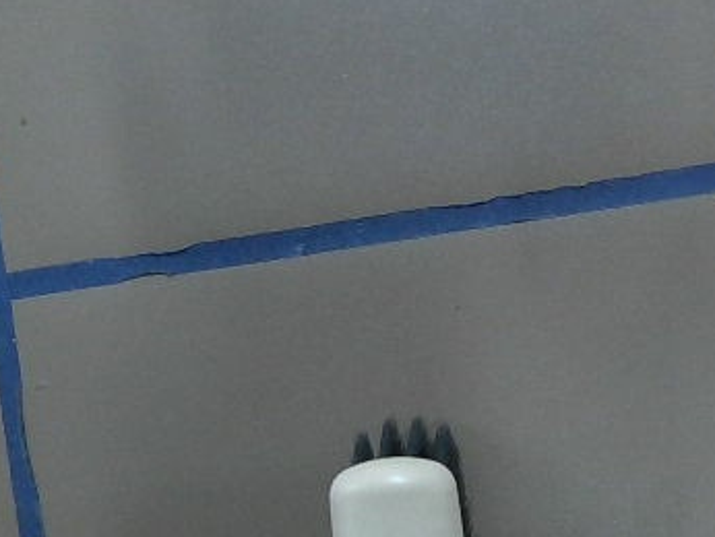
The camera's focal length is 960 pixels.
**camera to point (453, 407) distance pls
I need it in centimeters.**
~33.1 centimeters

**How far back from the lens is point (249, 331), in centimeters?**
~34.3 centimeters

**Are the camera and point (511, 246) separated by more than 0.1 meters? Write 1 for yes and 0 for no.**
1

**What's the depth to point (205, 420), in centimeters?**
~34.4 centimeters

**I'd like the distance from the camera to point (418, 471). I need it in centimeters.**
~27.8 centimeters

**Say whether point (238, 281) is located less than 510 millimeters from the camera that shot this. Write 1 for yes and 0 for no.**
1

